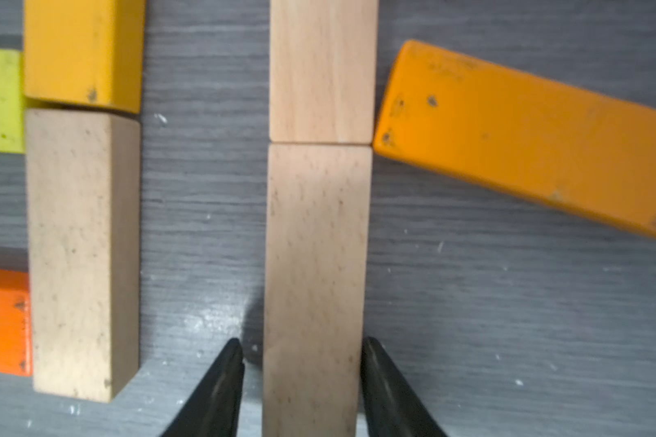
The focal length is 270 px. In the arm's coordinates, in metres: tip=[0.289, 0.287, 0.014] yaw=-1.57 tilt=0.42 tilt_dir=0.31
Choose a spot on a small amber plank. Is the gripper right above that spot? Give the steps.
Small amber plank: at (540, 138)
Spot straight below the gripper: (311, 350)
Gap right in the picture ≈ 0.063 m
Gap up in the picture ≈ 0.067 m
Picture right, in the arm's axes = (cos(yaw), sin(yaw)) = (cos(-1.57), sin(-1.57)) = (0.001, -1.000)
Picture up, in the arm's axes = (-sin(yaw), cos(yaw)) = (1.000, 0.001)
Move = gap right * picture right + gap up * picture up = 0.063 * (0.001, -1.000) + 0.067 * (1.000, 0.001) = (0.067, -0.063) m
New position = tip + move = (0.289, 0.287) + (0.067, -0.063) = (0.356, 0.224) m
Length of the move = sqrt(0.067^2 + (-0.063)^2) = 0.092 m
Lined up (within 0.02 m)? 0.092 >= 0.02, so no
